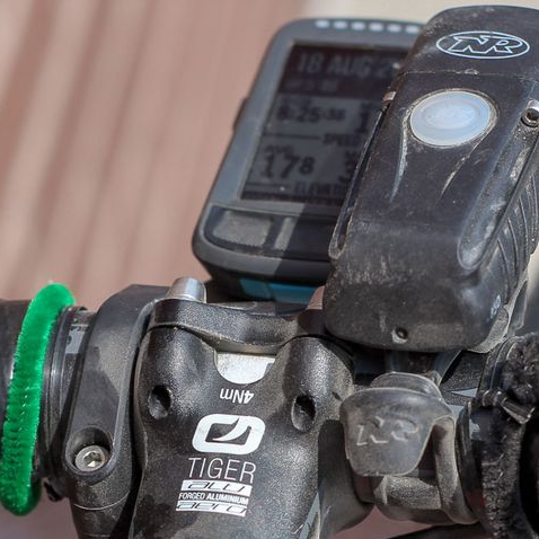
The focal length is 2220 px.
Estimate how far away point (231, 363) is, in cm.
32.7
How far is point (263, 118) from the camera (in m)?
0.40
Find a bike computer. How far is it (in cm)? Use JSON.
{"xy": [298, 153], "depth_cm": 38.9}
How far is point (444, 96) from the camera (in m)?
0.34
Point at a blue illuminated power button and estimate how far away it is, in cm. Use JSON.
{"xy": [451, 117], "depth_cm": 33.4}
